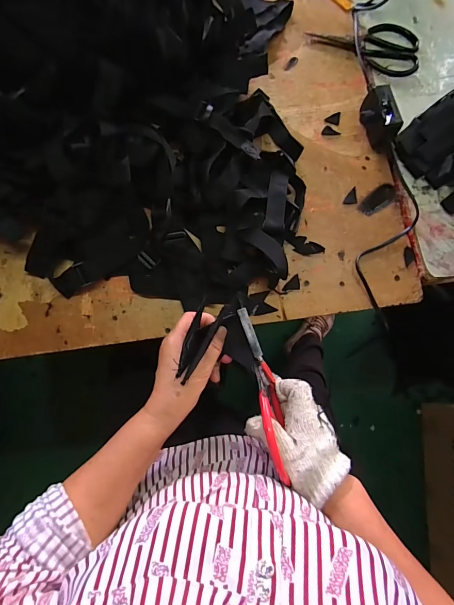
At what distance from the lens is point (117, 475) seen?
0.333m

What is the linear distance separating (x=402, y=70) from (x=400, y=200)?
0.215 metres

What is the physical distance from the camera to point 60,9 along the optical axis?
13.33 inches

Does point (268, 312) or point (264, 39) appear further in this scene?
point (264, 39)

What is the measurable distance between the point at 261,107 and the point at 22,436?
1.112m

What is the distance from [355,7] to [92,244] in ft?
1.833

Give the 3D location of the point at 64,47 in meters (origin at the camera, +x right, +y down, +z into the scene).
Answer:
(-0.176, -0.275, 0.365)

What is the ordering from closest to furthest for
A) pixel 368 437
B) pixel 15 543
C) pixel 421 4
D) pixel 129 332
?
1. pixel 15 543
2. pixel 129 332
3. pixel 421 4
4. pixel 368 437

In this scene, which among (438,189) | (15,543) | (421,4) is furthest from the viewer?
(421,4)

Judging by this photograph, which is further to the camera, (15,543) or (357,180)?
(357,180)

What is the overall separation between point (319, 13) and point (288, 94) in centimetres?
15.8

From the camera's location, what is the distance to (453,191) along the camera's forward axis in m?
0.484

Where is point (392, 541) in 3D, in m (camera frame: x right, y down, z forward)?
(0.166, 0.239, 0.338)

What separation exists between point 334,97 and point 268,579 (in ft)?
1.978

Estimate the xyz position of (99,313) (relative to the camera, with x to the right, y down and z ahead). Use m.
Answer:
(-0.169, 0.015, 0.449)

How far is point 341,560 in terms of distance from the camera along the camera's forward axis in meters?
0.243

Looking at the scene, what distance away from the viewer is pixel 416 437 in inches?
42.27

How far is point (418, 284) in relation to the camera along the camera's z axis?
47.6cm

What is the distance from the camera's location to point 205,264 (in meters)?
0.454

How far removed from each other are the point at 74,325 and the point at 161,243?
158mm

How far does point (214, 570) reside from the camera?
22.4cm

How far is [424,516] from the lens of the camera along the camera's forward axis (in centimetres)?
101.2

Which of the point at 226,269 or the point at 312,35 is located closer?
the point at 226,269
